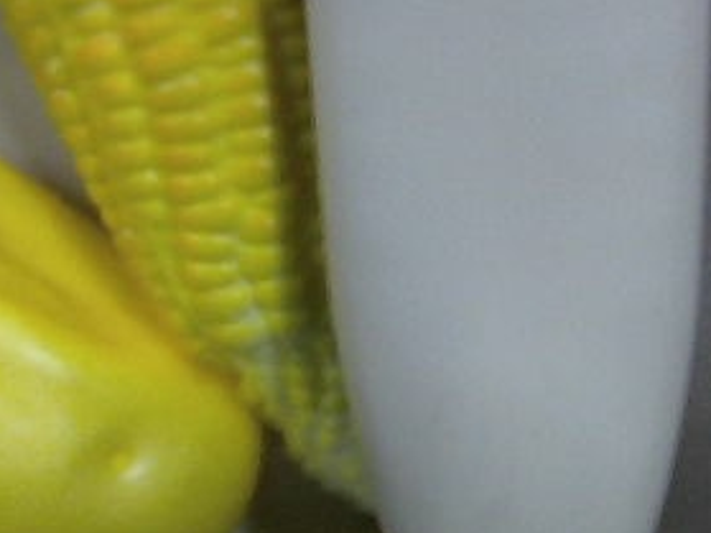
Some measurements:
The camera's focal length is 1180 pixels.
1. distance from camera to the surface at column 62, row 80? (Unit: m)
0.140 metres
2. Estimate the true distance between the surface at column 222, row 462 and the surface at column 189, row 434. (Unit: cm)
0.7 centimetres
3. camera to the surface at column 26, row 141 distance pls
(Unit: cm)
19.6 centimetres
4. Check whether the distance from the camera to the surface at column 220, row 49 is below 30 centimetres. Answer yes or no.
Yes
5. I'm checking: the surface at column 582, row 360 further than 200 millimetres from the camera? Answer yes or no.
No
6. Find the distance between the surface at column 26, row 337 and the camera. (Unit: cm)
15.0 centimetres
